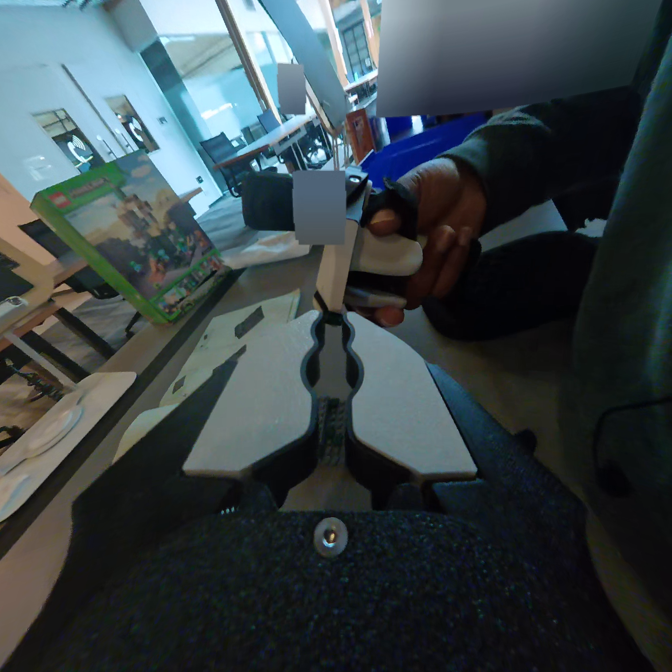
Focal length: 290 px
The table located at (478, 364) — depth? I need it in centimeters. 26.6cm.
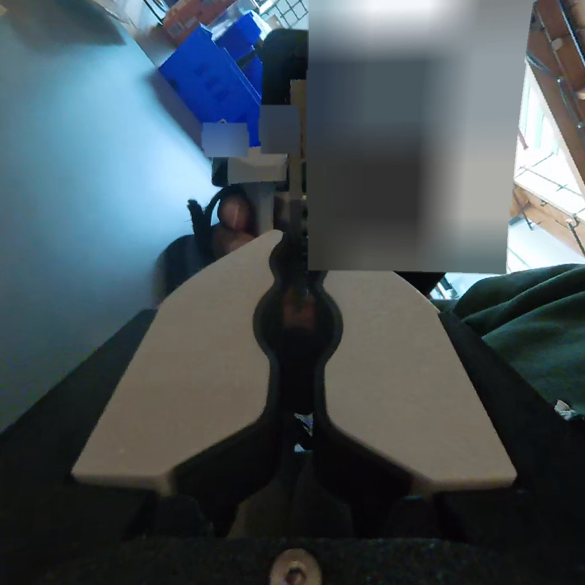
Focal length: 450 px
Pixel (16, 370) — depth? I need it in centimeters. 18.9cm.
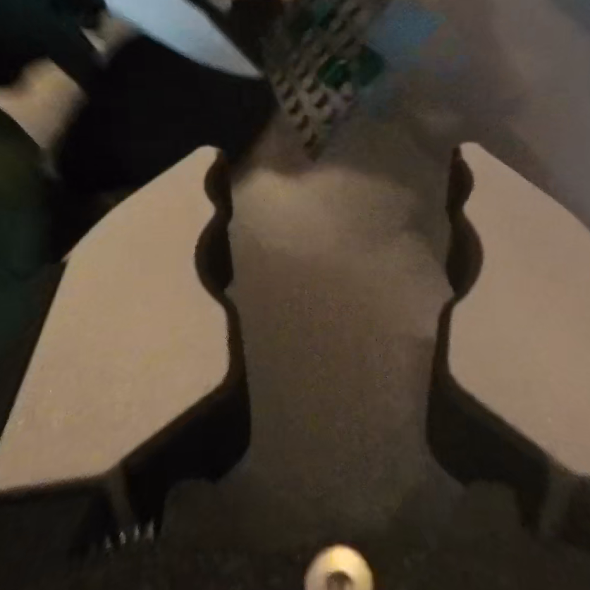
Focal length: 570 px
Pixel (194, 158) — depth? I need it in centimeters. 11.5cm.
